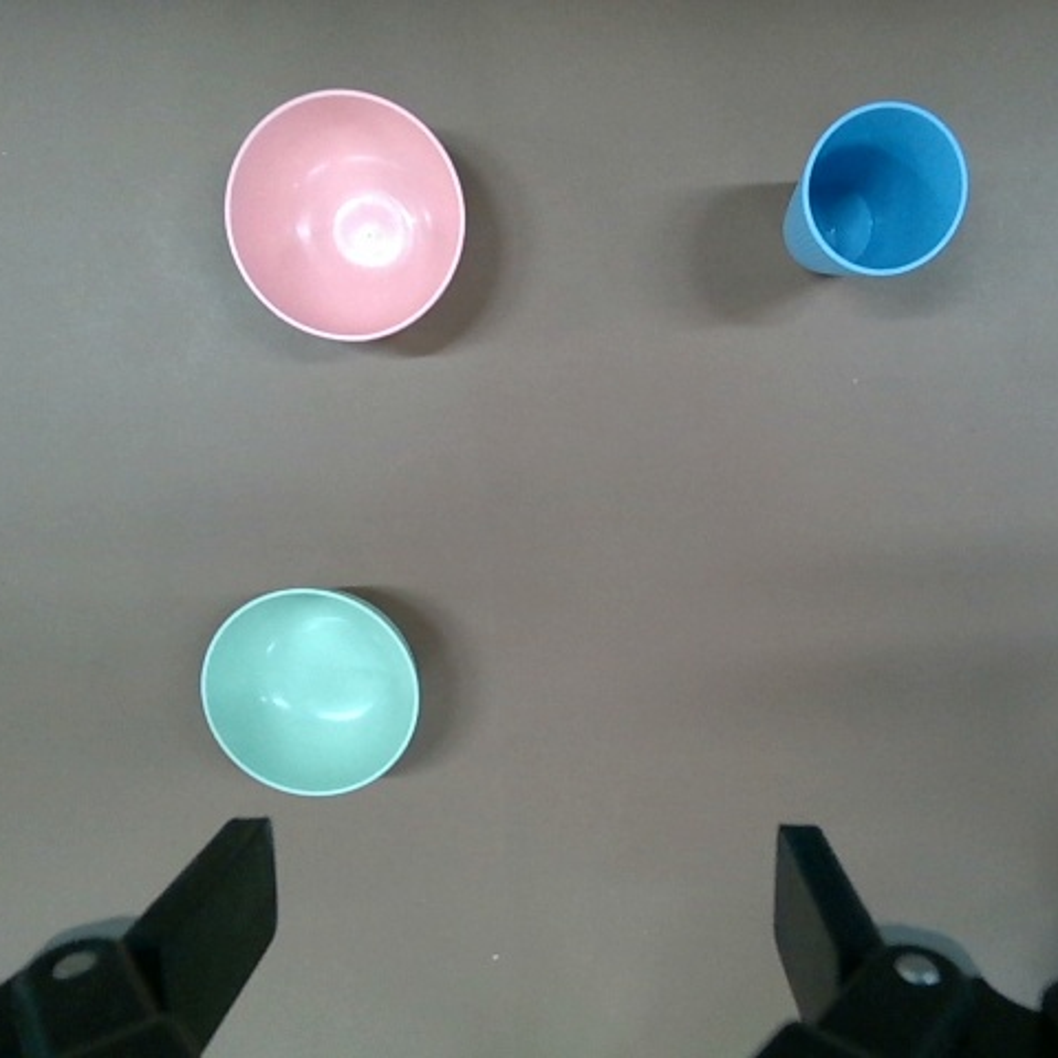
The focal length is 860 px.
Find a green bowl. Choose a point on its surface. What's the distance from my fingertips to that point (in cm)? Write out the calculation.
Where the fingertips would meet: at (533, 843), depth ≈ 16.4 cm
Green bowl: at (307, 671), depth ≈ 57.0 cm
Forward = object depth - fingertip depth = 57.0 - 16.4 = 40.6 cm
Right of the fingertips ≈ -17.8 cm
Down from the fingertips ≈ 3.3 cm
Straight-line distance = √(forward² + right² + down²) = √(40.6² + (-17.8)² + 3.3²) = 44.5 cm
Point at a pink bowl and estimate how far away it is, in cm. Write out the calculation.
Location: (347, 210)
Opposite edges: (344, 91), (344, 340)
Size in pixels = 340 - 91 = 249 px
Actual size ≈ 13.5 cm
Depth = focal length · actual size / size in pixels = 860 · 13.5 / 249 = 46.6 cm
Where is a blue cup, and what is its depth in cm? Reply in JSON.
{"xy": [880, 192], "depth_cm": 50.0}
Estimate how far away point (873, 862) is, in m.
0.60
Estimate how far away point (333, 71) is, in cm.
51.6
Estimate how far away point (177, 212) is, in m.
0.53
